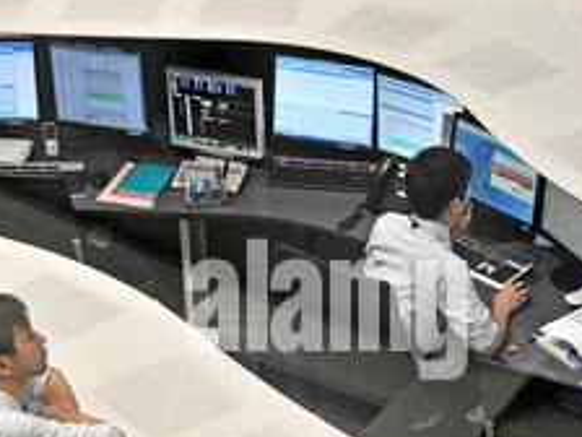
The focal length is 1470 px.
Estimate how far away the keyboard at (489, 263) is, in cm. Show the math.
Edge pixels: (454, 240), (532, 275)
Actual size across the line of sight ≈ 31.2 cm
Apparent size = √((532 − 454)² + (275 − 240)²) = 85 px
Depth = focal length × actual size / apparent size = 1470 × 31.2 / 85 = 539.6 cm
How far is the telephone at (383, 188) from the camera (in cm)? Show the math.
Edge pixels: (386, 157), (386, 212)
Actual size across the line of sight ≈ 21.4 cm
Apparent size = 212 − 157 = 55 px
Depth = focal length × actual size / apparent size = 1470 × 21.4 / 55 = 572.0 cm
